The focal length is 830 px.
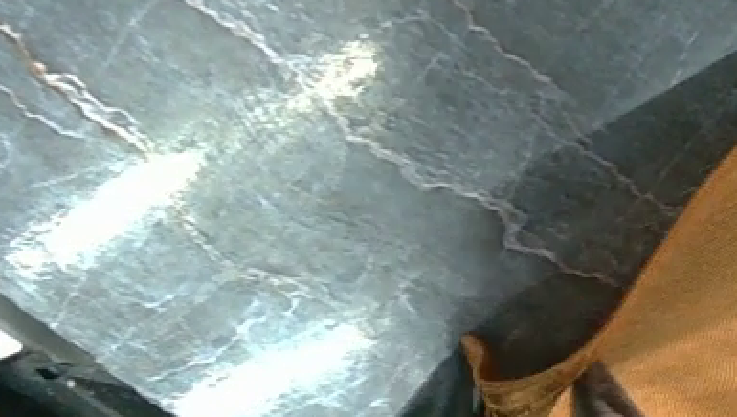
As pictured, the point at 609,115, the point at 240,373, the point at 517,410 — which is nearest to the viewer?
the point at 609,115

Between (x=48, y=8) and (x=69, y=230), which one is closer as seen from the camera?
(x=48, y=8)

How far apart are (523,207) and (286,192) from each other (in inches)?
1.38

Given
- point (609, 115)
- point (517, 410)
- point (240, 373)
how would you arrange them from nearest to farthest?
point (609, 115), point (517, 410), point (240, 373)

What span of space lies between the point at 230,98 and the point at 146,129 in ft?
0.045

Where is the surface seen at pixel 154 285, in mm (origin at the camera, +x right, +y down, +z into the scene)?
(-34, 13, 144)

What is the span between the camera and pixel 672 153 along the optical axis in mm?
113

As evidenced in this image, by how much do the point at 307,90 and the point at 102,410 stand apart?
8.5 cm

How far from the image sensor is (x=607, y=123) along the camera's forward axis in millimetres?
111

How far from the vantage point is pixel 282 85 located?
0.380ft

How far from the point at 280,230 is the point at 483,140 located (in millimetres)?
36

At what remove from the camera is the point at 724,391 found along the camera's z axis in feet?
0.463

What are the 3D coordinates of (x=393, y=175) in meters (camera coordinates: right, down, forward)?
(0.004, -0.005, 0.122)

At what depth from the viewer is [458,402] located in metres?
0.116

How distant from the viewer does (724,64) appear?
0.338 feet

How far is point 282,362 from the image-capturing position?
15.2 centimetres

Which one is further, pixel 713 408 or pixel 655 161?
pixel 713 408

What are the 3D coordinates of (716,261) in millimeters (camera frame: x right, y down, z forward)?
(55, 8, 123)

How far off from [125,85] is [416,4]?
0.136 ft

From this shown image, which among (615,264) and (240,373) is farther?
(240,373)

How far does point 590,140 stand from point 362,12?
0.035 meters

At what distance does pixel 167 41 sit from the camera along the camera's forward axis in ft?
0.375

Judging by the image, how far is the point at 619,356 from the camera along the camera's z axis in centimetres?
13.9
